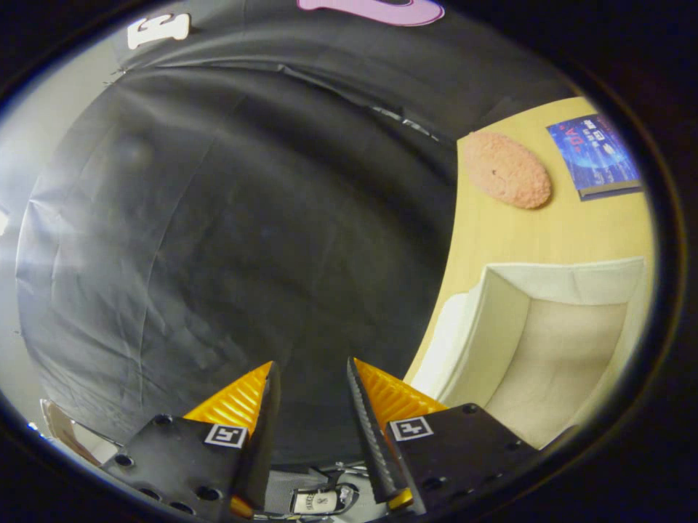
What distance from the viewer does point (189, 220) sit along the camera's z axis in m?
0.43

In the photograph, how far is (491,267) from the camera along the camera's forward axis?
0.690 ft

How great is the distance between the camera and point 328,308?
0.56m

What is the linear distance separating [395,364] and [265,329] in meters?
0.39

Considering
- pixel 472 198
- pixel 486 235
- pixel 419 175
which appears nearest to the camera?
pixel 486 235

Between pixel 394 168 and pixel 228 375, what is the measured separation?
73.3 centimetres

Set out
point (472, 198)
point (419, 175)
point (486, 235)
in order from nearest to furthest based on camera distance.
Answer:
1. point (486, 235)
2. point (472, 198)
3. point (419, 175)

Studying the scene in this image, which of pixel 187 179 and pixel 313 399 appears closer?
pixel 187 179

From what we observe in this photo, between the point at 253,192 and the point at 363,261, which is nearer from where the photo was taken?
the point at 253,192

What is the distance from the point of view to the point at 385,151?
574 mm

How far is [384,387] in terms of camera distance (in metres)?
0.10

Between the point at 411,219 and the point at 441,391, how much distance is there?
1.660 feet

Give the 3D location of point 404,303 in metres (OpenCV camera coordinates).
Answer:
(0.152, 0.126, 0.621)

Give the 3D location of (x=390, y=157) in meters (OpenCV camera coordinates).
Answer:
(0.121, -0.317, 0.579)

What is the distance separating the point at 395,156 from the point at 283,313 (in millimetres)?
547

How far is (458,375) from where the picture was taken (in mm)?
194

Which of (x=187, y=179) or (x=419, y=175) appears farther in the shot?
(x=419, y=175)

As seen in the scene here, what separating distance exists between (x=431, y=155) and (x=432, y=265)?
366 mm

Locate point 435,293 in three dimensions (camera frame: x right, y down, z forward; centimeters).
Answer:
(25.4, 10.3, 65.3)

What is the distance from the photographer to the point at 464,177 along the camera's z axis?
517mm

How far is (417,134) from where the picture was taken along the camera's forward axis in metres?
0.59

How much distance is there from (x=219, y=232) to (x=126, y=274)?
26.7 cm

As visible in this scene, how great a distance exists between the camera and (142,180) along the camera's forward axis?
1.241 feet
